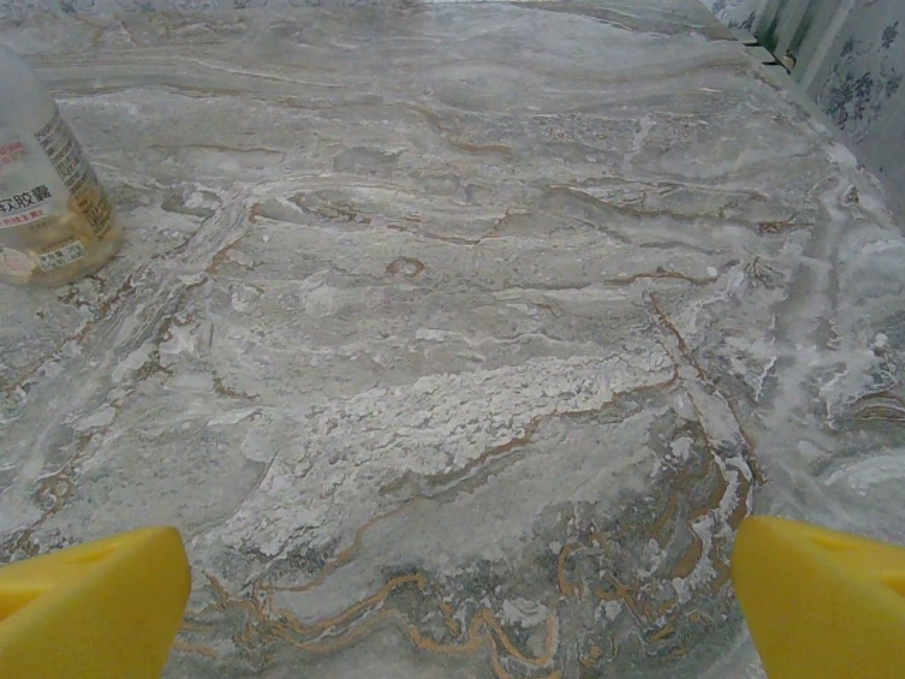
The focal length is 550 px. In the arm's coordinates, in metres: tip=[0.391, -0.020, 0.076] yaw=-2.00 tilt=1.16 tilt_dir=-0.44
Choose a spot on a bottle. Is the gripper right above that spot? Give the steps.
Bottle: pixel (61, 232)
Where the gripper would land: (455, 638)
Gap right in the picture: about -0.140 m
Gap up in the picture: about 0.125 m
Picture right, in the arm's axes = (cos(yaw), sin(yaw)) = (cos(-2.00), sin(-2.00)) = (-0.416, -0.909)
Picture up, in the arm's axes = (-sin(yaw), cos(yaw)) = (0.909, -0.416)
Move = gap right * picture right + gap up * picture up = -0.140 * (-0.416, -0.909) + 0.125 * (0.909, -0.416) = (0.172, 0.075) m
Target = tip + move = (0.391, -0.020) + (0.172, 0.075) = (0.563, 0.055) m
Distance to move = sqrt(0.172^2 + 0.075^2) = 0.188 m
Lined up (within 0.02 m)? 0.188 >= 0.02, so no
